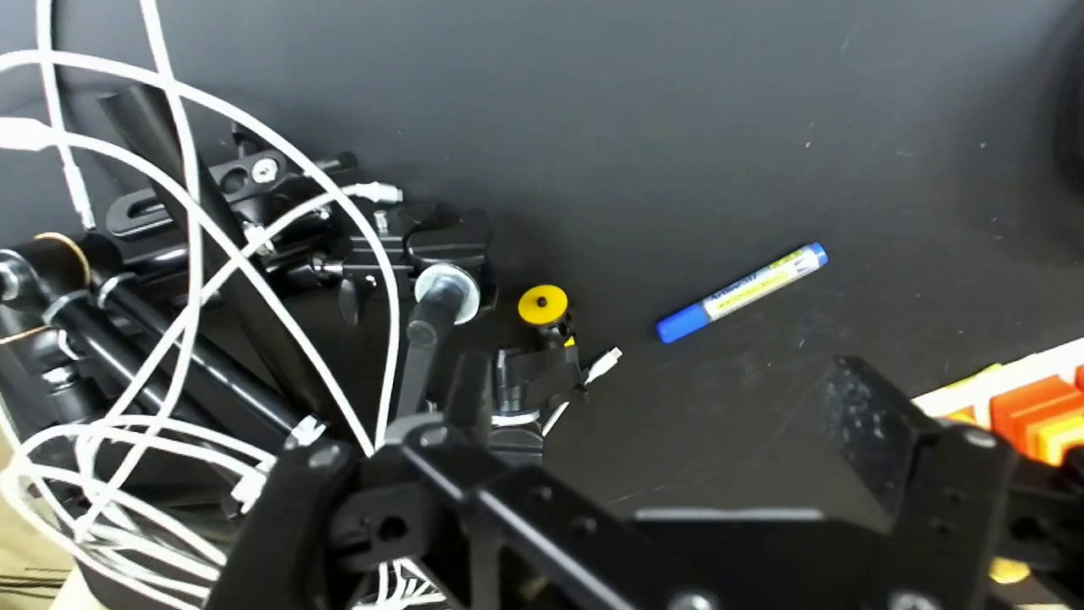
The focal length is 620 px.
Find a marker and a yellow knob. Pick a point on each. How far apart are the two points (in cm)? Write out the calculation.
Marker: at (807, 259), depth ~ 44.6 cm
Yellow knob: at (544, 302), depth ~ 42.0 cm
Gap in the image plane ~ 19.1 cm
Depth gap = 44.6 - 42.0 = 2.6 cm
Distance = sqrt(gap in the image plane**2 + depth gap**2) = sqrt(19.1**2 + 2.6**2) = 19.3 cm
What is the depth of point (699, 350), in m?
0.492
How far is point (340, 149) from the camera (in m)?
0.402
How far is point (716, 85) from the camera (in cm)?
39.6
